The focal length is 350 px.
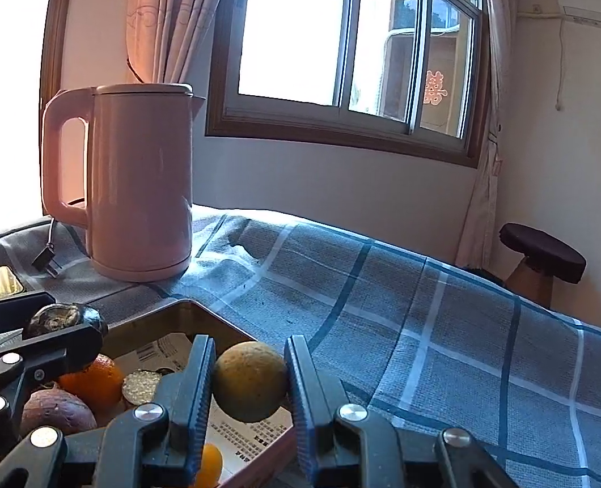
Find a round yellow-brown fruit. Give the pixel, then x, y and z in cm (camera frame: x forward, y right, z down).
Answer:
[251, 388], at (9.8, -1.4, 4.4)

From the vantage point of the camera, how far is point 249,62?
117.6cm

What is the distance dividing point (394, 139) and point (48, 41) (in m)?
1.51

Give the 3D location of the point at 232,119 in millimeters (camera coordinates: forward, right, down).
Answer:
(1142, -227, -434)

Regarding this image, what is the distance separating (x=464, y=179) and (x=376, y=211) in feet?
2.83

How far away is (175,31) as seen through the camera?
2.692 ft

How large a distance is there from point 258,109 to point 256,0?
0.45 metres

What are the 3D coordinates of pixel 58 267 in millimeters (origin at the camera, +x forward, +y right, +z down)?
(362, -303, 28)

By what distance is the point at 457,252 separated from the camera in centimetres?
235.3

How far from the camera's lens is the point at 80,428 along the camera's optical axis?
0.490ft

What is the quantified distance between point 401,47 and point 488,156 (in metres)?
0.98

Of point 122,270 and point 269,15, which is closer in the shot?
point 122,270

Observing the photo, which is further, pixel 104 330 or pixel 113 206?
pixel 113 206

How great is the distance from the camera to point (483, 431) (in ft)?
0.80

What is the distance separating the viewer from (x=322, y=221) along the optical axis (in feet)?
5.06

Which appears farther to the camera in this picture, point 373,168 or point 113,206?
point 373,168

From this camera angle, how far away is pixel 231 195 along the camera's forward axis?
1.24 meters

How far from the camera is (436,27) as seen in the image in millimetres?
1685
